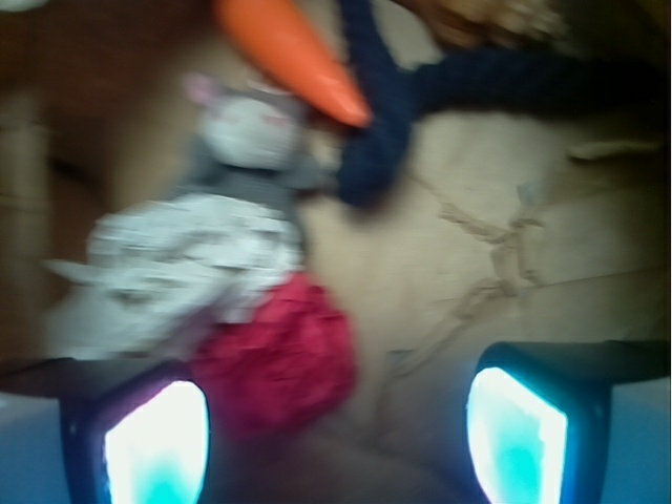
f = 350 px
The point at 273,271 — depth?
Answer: 11.1 cm
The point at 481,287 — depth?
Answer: 12.5 cm
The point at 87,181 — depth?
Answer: 17.7 cm
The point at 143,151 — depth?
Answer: 17.2 cm
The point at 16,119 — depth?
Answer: 11.6 cm
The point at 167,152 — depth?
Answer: 16.8 cm
